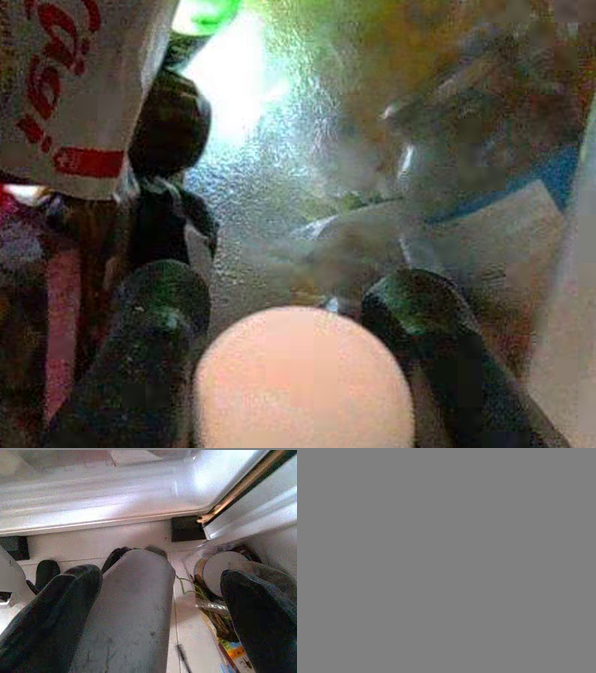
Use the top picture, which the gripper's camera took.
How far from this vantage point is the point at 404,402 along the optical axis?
0.243 feet

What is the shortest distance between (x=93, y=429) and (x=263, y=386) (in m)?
0.022

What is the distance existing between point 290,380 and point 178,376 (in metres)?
0.014

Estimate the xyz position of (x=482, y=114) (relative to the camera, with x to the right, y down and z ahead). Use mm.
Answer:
(71, -42, 247)

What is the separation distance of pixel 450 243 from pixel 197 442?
192 millimetres

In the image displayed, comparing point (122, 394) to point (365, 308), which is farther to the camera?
point (365, 308)

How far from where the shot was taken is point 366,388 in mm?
74

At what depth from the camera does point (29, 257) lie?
356mm

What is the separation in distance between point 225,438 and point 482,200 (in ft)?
0.620

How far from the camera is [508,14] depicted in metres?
0.253

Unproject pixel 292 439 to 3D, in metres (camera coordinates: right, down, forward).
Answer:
(-0.001, 0.025, 0.070)

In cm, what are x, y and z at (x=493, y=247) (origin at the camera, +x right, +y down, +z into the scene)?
(7.2, 0.9, 23.3)

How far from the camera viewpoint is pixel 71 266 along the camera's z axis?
1.049 feet

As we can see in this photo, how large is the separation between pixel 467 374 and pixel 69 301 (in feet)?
0.930

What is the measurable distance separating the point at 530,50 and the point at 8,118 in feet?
0.790

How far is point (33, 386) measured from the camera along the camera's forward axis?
1.137 ft

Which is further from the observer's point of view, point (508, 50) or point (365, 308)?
point (508, 50)

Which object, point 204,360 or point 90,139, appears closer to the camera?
point 204,360

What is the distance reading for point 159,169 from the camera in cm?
38.3

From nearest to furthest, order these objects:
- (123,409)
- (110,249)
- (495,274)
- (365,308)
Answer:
(123,409) → (365,308) → (495,274) → (110,249)

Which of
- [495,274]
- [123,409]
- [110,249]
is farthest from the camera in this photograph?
[110,249]

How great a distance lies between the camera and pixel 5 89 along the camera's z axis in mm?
304

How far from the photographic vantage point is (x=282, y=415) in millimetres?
71
